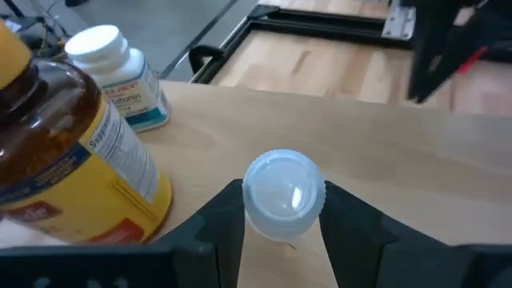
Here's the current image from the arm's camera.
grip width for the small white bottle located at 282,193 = 3.2 centimetres
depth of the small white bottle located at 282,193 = 9.6 centimetres
